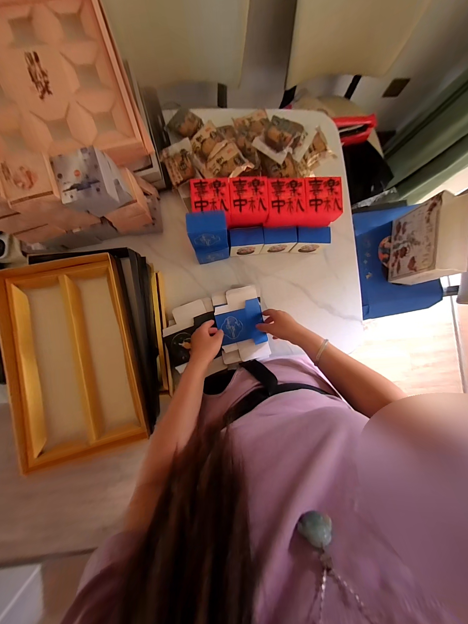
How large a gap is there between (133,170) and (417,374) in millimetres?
1726

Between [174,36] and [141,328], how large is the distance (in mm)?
913

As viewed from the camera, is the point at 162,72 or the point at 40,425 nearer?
the point at 40,425

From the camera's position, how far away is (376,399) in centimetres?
41.5

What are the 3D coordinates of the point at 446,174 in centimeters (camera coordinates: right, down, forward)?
(99.3, -64.4, 110.7)

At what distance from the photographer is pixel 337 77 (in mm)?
1034

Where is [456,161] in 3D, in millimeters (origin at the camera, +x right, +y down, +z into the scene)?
(991, -669, 1054)

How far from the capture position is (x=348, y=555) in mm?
169

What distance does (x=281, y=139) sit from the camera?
616 millimetres

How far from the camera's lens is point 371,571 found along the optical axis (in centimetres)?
16.0

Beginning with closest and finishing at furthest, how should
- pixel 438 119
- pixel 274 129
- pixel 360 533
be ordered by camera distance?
1. pixel 360 533
2. pixel 274 129
3. pixel 438 119

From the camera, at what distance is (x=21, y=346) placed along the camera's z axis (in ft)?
1.554

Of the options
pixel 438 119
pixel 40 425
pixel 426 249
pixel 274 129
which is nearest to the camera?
pixel 40 425

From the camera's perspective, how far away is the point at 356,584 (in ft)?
0.512

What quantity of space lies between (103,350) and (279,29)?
1.336 m

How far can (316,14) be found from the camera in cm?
71.8

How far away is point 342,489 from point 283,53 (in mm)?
1470

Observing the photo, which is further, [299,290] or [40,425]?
[299,290]

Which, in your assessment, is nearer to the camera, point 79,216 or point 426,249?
point 79,216

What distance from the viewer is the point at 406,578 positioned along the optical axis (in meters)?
0.155

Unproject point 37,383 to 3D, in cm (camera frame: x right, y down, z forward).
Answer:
(-40.1, 14.5, 48.2)

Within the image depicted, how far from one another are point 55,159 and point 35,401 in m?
0.462

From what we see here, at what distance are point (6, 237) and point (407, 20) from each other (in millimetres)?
1422
